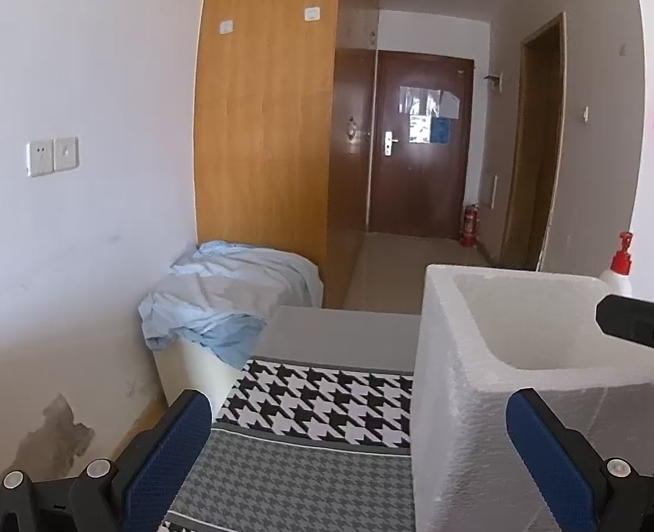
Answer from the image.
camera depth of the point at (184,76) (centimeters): 119
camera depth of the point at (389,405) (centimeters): 35
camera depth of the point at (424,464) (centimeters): 21
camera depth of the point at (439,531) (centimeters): 17
